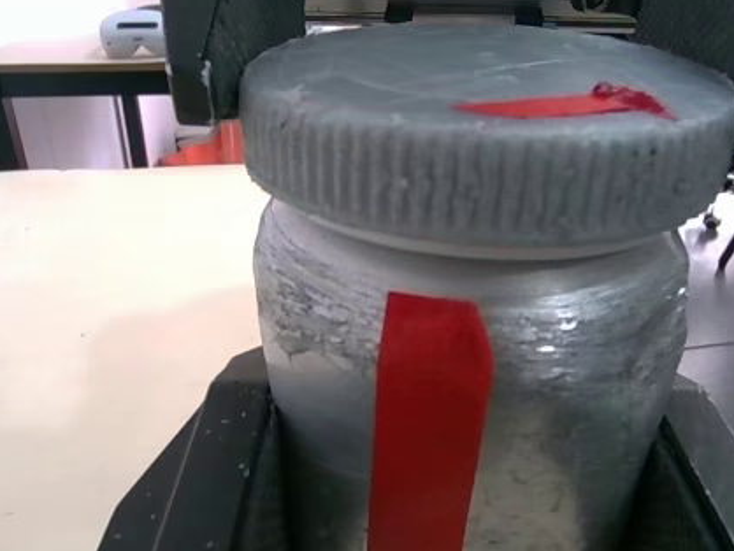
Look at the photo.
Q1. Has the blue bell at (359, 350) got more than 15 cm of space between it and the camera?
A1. The camera can't see the blue bell from here.

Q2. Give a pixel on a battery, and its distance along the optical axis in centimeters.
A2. I can't see the battery here.

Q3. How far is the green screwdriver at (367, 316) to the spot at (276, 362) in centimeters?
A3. I don't see the green screwdriver anywhere in the frame.

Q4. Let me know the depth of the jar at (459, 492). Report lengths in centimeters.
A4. 6.2 cm, roughly.

